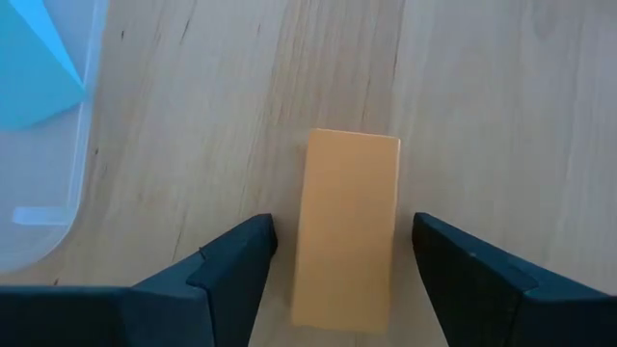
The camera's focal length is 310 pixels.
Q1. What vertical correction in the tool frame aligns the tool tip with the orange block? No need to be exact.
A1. Up: 1 centimetre

